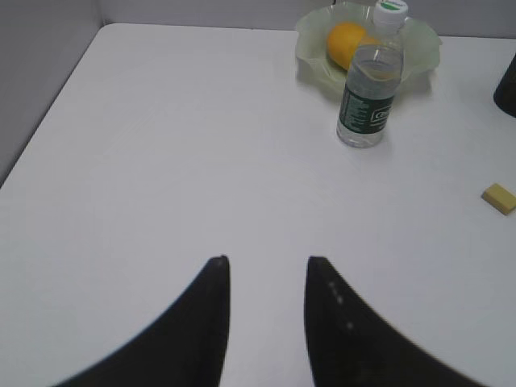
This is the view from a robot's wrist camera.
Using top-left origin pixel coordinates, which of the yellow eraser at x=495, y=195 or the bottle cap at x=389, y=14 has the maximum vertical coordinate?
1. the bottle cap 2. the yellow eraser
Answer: 2
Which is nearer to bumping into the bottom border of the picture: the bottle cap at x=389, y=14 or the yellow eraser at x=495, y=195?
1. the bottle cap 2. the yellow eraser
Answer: 2
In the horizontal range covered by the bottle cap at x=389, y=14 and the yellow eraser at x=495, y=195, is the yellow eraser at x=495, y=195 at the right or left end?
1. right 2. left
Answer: 1
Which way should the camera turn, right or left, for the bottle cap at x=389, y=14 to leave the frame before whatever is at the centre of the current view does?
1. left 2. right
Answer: 1
